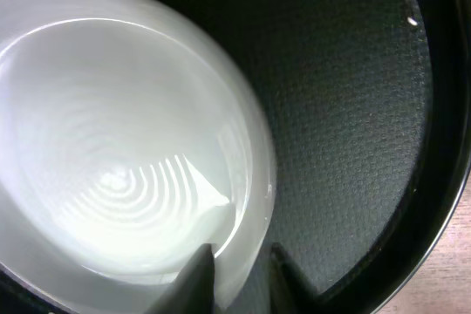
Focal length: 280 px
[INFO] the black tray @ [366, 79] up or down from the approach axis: up
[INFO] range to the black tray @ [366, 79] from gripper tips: 5.2 in
